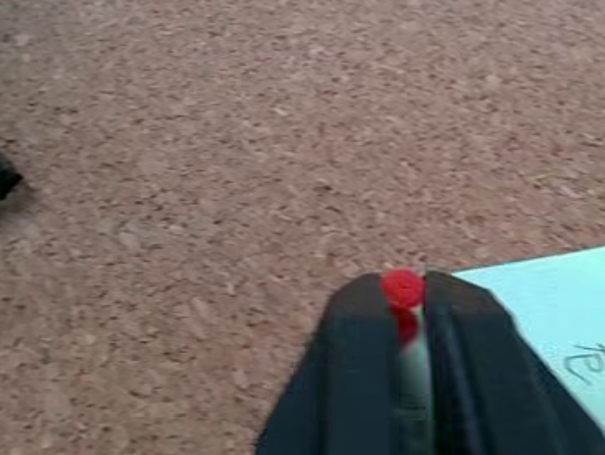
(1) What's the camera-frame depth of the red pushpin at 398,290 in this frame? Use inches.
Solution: 3.7 in
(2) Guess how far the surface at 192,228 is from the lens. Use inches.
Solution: 4.7 in
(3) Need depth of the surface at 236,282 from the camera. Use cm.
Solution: 11.2 cm
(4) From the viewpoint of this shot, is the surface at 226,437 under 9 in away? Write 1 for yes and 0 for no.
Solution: 1
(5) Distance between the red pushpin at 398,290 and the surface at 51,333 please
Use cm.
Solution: 5.7 cm
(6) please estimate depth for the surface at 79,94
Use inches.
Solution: 5.6 in
